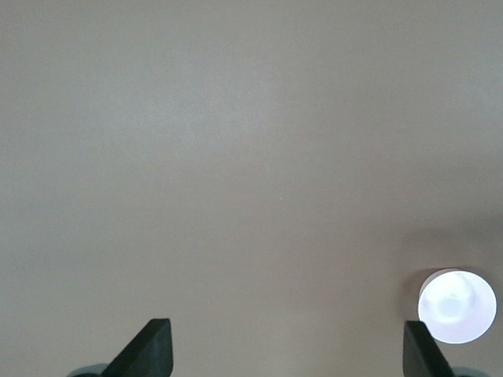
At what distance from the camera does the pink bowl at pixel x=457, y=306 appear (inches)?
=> about 25.0 in
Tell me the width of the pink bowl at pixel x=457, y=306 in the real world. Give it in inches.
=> about 4.8 in
